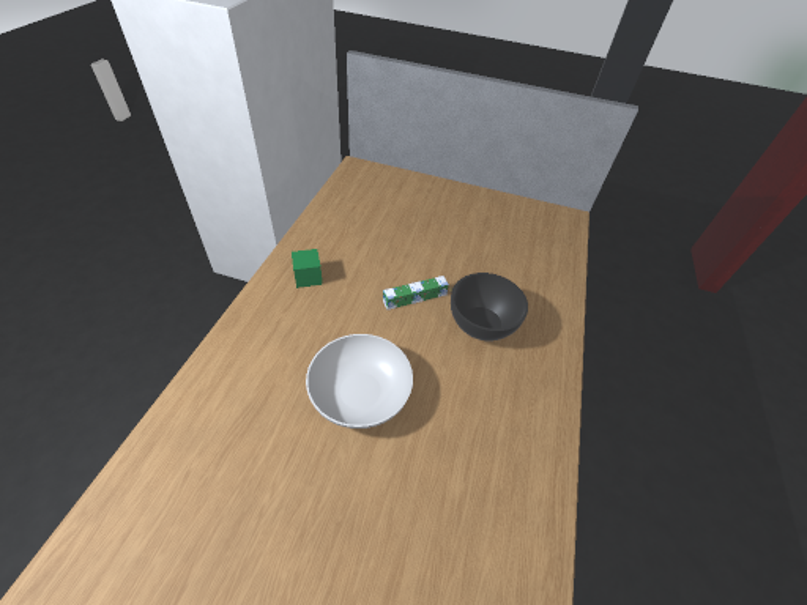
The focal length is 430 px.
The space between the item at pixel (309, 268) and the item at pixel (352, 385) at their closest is 174 mm.
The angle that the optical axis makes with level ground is 49°.
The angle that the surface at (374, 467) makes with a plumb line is 90°.
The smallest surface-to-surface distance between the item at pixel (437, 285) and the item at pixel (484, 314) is 31 mm.
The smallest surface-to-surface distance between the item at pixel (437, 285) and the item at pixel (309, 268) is 130 mm.
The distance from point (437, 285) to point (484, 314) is 109 mm.
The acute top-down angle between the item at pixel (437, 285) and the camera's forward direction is 65°.
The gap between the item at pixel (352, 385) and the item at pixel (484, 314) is 120 mm.
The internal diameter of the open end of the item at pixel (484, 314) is 132 mm.
